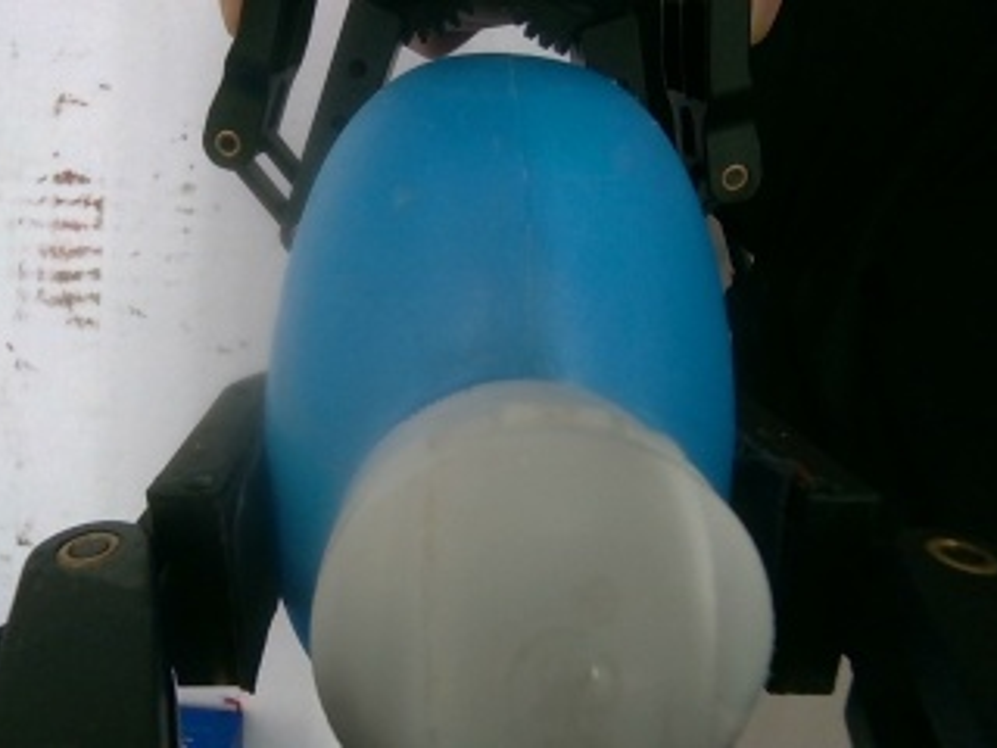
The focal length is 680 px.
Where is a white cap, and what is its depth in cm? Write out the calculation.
Location: (540, 615)
Endpoints: (325, 564), (758, 564)
Span in the image = 758 - 325 = 433 px
Actual span ~ 3.4 cm
Depth = focal length * actual span / span in the image = 680 * 3.4 / 433 = 5.3 cm
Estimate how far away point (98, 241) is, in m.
0.316
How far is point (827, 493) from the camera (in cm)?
6.9
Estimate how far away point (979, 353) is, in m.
0.330
